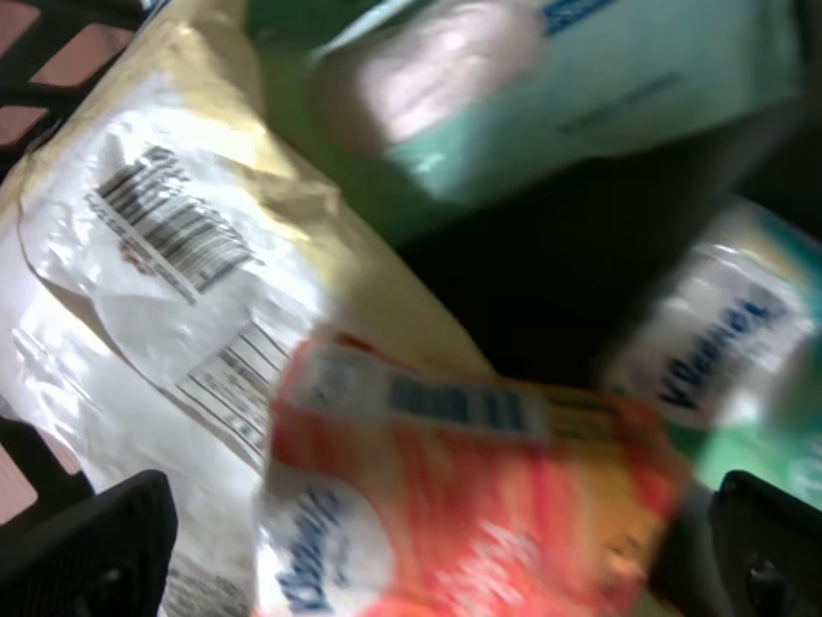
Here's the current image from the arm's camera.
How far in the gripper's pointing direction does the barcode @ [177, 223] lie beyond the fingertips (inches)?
1.0
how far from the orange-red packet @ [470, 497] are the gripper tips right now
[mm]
7
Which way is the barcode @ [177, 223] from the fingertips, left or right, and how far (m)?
left: 0.046
